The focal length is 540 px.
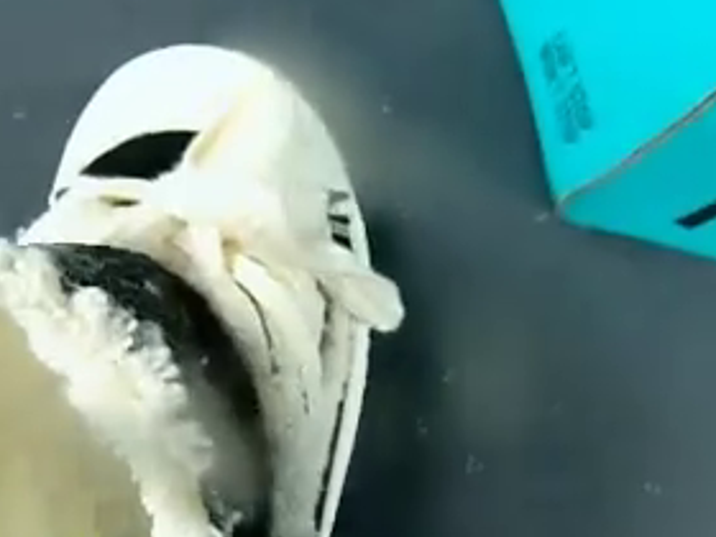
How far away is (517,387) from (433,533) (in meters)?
0.061

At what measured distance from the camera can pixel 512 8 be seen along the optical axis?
0.783ft

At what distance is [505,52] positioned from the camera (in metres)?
0.240

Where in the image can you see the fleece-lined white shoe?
(198, 244)

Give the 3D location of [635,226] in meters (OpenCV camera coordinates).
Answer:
(0.124, -0.023, 0.216)

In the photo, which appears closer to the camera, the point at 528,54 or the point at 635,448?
the point at 635,448

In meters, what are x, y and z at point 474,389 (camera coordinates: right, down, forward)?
(0.044, 0.042, 0.190)

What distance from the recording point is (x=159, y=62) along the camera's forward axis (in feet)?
0.447

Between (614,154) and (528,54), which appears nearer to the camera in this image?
(614,154)

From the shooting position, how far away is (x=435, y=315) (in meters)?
0.194

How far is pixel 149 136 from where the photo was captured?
12.5cm

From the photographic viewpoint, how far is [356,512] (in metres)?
0.169

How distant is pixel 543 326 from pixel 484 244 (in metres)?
0.039

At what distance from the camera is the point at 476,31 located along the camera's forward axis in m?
0.239

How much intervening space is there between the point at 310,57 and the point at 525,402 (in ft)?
0.516

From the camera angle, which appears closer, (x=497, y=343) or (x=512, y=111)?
(x=497, y=343)

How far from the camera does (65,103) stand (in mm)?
184

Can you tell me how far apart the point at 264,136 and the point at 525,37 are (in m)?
0.168
